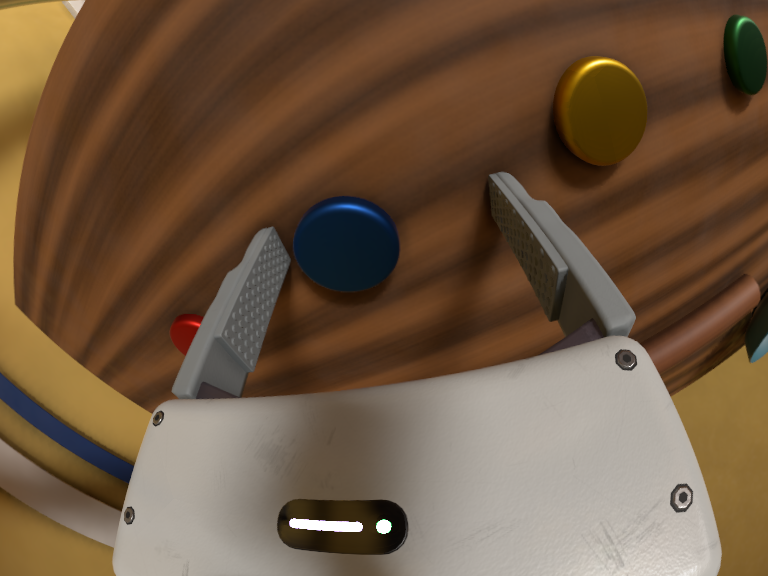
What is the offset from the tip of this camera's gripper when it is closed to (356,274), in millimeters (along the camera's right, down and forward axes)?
(-12, 26, 10)

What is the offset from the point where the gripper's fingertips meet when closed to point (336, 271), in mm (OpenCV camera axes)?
(-22, 24, 9)

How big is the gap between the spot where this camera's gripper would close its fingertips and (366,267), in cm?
2.5

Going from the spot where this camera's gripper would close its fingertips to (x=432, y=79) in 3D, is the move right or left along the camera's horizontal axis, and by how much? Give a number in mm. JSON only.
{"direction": "right", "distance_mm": 20}

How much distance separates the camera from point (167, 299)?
0.177 metres

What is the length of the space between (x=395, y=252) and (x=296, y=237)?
47 mm

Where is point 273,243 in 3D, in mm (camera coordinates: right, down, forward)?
(-53, -21, 141)

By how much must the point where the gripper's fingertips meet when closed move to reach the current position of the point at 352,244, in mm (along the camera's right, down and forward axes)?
(-13, 13, -1)

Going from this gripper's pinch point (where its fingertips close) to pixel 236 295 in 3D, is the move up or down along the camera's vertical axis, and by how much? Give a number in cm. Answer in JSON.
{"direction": "down", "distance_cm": 3.5}

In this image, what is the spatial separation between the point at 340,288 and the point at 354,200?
0.048m

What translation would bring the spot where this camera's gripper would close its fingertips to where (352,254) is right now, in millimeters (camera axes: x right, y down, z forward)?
(-14, 17, 2)

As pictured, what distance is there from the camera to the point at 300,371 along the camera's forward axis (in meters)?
0.227

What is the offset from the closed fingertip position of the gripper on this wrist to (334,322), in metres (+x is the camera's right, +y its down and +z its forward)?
(-0.029, 0.054, 0.047)

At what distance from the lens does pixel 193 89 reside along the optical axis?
0.096 m

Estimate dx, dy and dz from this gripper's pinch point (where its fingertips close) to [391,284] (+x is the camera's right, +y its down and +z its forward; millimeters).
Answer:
(5, 31, 27)

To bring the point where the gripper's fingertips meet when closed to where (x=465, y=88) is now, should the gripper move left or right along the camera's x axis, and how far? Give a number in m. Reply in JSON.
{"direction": "right", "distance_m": 0.033}

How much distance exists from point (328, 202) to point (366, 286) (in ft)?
0.157

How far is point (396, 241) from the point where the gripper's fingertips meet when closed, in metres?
0.013

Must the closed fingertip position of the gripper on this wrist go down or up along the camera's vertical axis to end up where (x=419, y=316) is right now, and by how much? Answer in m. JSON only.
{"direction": "down", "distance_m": 0.050}

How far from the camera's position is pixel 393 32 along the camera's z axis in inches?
3.47
